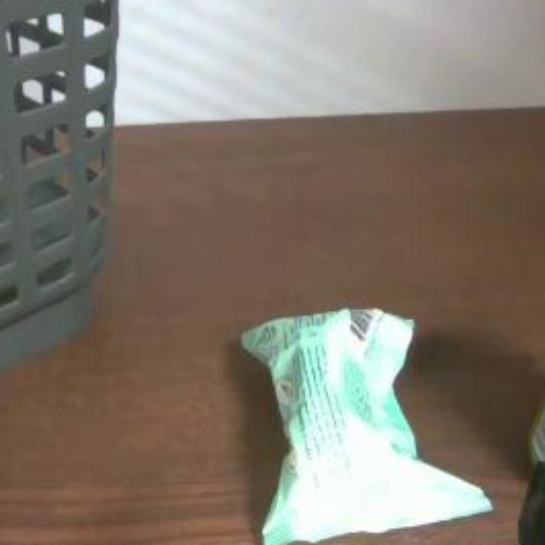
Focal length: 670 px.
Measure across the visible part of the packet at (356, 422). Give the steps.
Real span ~ 9.7 cm
Edge pixels: (336, 310), (377, 531)
Span in pixels = sqrt((377 - 336)**2 + (531 - 310)**2) = 225 px
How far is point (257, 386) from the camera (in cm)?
32.8
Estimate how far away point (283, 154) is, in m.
0.549
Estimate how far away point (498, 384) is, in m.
0.327
